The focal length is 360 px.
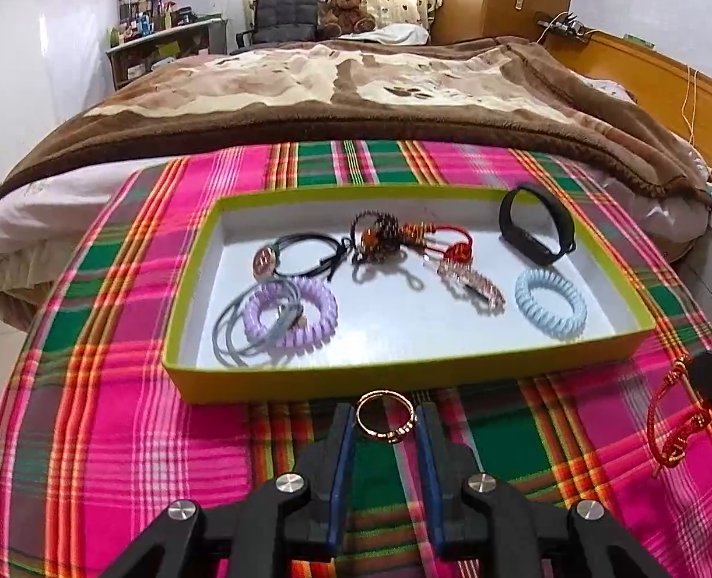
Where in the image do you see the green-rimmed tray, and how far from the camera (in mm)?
[406, 372], 156 mm

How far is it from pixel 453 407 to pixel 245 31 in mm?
2646

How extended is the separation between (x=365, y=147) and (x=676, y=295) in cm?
35.7

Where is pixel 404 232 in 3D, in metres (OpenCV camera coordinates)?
(0.033, -0.039, 0.244)

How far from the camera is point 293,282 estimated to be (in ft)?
0.699

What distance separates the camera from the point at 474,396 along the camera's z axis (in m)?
0.173

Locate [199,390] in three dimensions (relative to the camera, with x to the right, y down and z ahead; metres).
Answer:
(-0.075, 0.046, 0.153)

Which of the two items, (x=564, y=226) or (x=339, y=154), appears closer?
(x=564, y=226)

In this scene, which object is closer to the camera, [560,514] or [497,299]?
[560,514]

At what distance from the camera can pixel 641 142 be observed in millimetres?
616

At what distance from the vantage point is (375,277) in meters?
0.230

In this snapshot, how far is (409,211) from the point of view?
26.9 cm

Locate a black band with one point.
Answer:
[535, 226]

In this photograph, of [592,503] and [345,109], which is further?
[345,109]

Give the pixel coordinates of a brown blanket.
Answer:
(360, 101)

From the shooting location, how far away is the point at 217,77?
91.5 centimetres

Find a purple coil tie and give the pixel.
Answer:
(293, 314)

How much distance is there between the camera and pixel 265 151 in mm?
372

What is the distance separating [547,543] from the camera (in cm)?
5.5

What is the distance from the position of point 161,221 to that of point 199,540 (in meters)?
0.287

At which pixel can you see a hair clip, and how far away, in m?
[473, 285], 0.223 m

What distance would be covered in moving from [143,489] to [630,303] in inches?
12.09

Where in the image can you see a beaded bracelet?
(383, 238)
